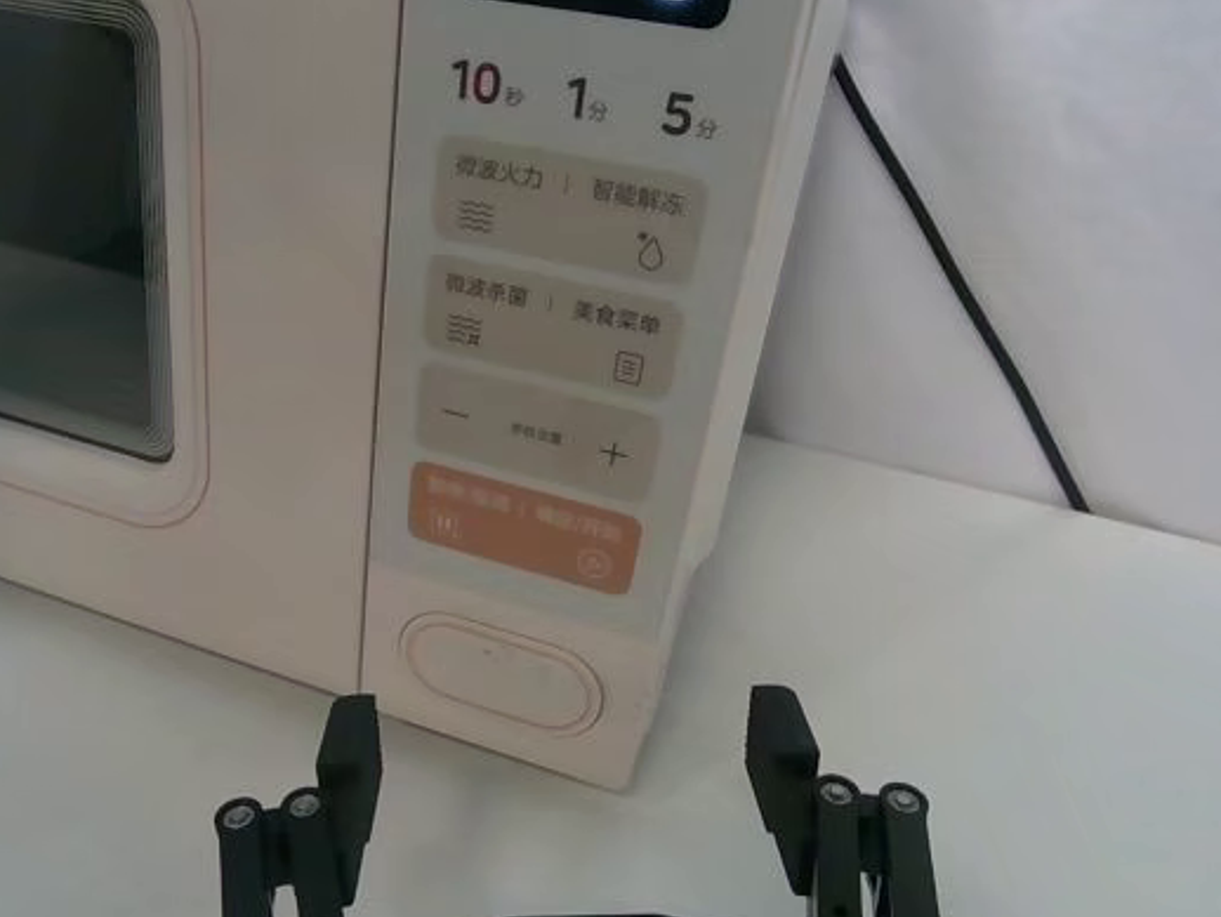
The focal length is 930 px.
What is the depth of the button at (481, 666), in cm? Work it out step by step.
True size: about 5.6 cm
Opposite edges: (402, 639), (600, 708)
Size in pixels = sqrt((600 - 402)^2 + (708 - 639)^2) = 210 px
Depth = focal length * true size / size in pixels = 930 * 5.6 / 210 = 24.8 cm
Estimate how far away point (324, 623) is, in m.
0.262
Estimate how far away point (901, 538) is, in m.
0.425
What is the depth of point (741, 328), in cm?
20.0
